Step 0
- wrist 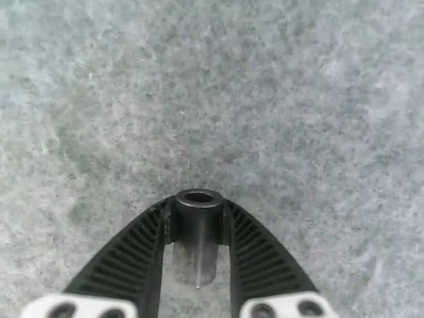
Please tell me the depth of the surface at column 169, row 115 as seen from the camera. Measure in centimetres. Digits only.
12.4
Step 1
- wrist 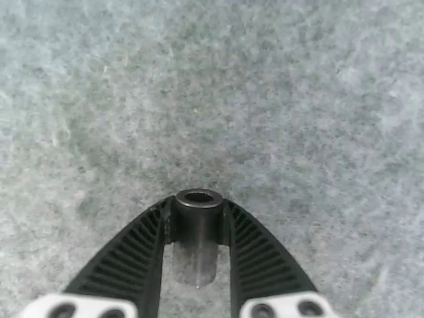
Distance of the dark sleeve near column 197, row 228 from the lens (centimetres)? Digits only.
11.2
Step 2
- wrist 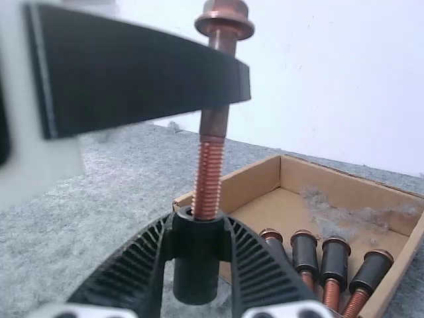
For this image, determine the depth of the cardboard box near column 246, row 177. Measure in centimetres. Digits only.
29.0
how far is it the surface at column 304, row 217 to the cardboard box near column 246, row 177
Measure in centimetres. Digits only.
6.4
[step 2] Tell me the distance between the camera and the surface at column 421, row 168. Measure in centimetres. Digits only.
36.1
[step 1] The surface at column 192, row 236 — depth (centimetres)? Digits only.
11.3
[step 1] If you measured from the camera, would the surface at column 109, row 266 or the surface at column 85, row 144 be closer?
surface at column 109, row 266
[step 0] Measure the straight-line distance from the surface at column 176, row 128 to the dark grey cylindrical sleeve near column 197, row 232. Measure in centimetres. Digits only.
4.3
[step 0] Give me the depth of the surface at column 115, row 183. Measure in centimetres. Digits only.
13.0
